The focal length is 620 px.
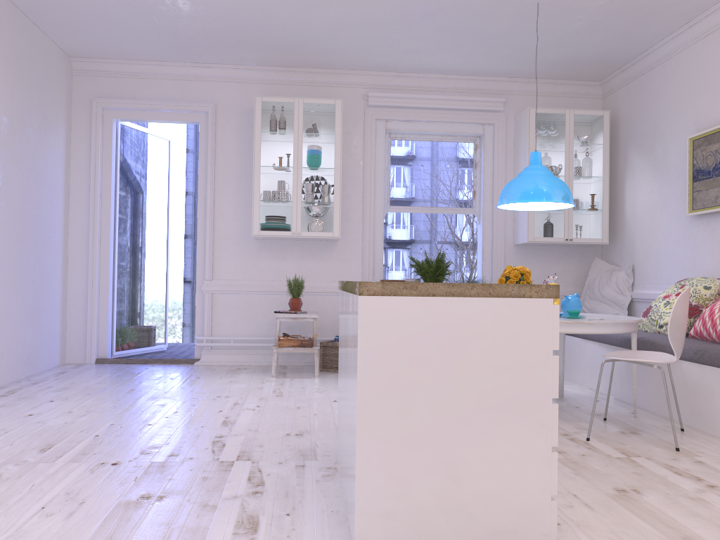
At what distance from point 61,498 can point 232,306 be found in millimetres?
3796

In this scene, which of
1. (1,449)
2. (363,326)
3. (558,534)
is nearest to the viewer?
(363,326)

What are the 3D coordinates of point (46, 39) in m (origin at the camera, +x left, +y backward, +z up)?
(2.73, -5.43, 2.00)

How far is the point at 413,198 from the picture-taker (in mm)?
6458

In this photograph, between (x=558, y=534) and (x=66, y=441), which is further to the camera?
(x=66, y=441)

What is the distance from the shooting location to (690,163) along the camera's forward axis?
4.90 meters

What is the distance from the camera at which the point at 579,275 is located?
645 cm

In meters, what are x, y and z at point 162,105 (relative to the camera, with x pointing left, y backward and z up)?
(1.93, -6.08, 1.60)

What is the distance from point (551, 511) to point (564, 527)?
218mm

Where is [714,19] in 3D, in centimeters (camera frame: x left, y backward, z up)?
(-268, -472, 190)

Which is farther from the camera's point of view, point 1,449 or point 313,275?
point 313,275

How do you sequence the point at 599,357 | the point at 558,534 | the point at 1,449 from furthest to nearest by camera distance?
the point at 599,357
the point at 1,449
the point at 558,534

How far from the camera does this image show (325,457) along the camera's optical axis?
2969mm

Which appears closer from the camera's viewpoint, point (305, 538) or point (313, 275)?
point (305, 538)

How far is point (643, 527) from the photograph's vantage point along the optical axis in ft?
7.13

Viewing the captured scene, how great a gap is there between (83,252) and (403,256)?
4.96m

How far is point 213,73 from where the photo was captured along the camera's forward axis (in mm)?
6133

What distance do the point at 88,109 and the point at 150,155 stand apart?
2.88ft

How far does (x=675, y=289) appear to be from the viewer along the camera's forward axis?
15.1 feet

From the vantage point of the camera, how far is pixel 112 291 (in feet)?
20.3

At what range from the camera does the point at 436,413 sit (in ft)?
6.48

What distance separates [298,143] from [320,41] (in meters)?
0.92

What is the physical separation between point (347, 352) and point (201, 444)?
1220 millimetres
